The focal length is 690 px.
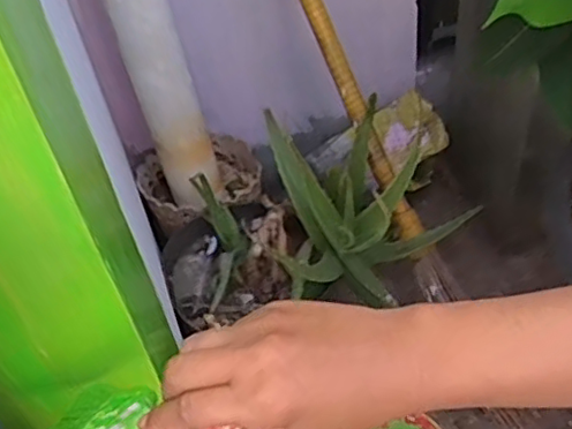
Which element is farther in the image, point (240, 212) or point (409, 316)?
point (240, 212)

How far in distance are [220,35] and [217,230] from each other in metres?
0.342

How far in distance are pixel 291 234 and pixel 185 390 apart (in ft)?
2.373

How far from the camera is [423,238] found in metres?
1.006

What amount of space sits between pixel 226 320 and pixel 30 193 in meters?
0.664

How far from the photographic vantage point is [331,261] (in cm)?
100.3

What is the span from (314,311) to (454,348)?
0.252 ft

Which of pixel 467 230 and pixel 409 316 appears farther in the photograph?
pixel 467 230

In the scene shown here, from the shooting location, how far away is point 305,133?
135.5cm

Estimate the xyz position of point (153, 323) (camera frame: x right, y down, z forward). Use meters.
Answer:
(-0.150, 0.128, 0.799)

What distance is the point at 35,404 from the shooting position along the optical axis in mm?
491

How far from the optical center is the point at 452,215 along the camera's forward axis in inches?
55.53

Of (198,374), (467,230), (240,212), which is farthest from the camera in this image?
(467,230)

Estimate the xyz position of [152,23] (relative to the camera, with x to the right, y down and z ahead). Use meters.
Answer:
(-0.182, -0.263, 1.027)

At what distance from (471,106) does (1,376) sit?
98.4cm

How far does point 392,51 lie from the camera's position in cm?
128.9

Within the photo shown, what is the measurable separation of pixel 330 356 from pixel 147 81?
0.803m

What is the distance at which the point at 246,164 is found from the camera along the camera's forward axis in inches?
50.22

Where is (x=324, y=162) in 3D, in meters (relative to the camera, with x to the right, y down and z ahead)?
(0.081, -0.099, 1.368)

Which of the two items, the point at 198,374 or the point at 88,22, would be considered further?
the point at 88,22

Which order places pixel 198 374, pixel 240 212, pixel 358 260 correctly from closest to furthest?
1. pixel 198 374
2. pixel 358 260
3. pixel 240 212

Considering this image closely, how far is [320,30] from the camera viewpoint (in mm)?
1061

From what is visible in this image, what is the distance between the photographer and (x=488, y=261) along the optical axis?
129.3cm
